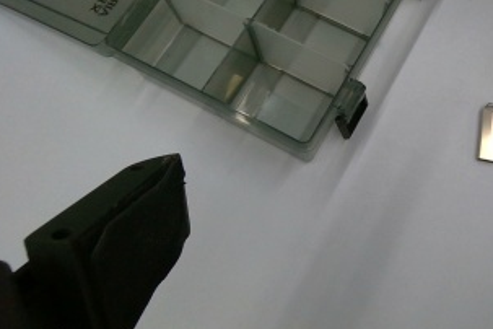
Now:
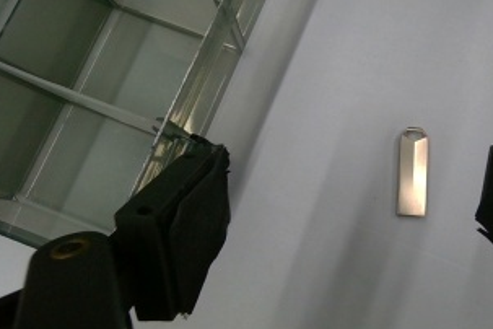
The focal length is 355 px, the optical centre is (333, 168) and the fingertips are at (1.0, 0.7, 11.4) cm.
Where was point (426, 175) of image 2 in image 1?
out of view
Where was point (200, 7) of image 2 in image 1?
[368, 8]
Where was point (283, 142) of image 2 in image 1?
[402, 104]
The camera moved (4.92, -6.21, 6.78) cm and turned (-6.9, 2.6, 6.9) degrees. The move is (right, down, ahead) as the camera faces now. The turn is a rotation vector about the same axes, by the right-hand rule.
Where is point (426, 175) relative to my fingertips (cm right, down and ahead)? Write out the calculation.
In image 1: out of view, so can't triangulate
Estimated depth ~ 15.3 cm
Right of the camera = (x - centre x) * depth / focal length = (426 - 333) * 15.3 / 355 = 4.0 cm
Down from the camera = (y - centre y) * depth / focal length = (175 - 168) * 15.3 / 355 = 0.3 cm
From the fingertips = (right, down, depth) - fingertips = (4.0, 0.3, 15.3) - (1.0, 0.7, 11.4) = (3.0, -0.4, 3.9) cm
Would closing now pinch that exact spot? no
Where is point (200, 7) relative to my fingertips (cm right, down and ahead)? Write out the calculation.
In image 1: (368, 8)
Lens distortion: small
With the camera's turn undone = (368, 8) rotated by (6.9, -2.6, -6.9) degrees = (330, -48)
Shift in x = 330 - 200 = 130 px
Pixels from centre = 330 - 333 = -3 px
Depth = (focal length * move right - pixels from centre * move ahead) / shift = (355 * 4.92 - (-3) * 6.78) / 130 = (1746.6 - (-20.34)) / 130 = 1766.94 / 130 = 13.6 cm
Right of the camera = (x - centre x) * depth / focal length = (200 - 333) * 13.6 / 355 = -5.1 cm
Down from the camera = (y - centre y) * depth / focal length = (7 - 168) * 13.6 / 355 = -6.2 cm
From the fingertips = (right, down, depth) - fingertips = (-5.1, -6.2, 13.6) - (1.0, 0.7, 11.4) = (-6.1, -6.9, 2.2) cm
Would closing now pinch that exact spot? no
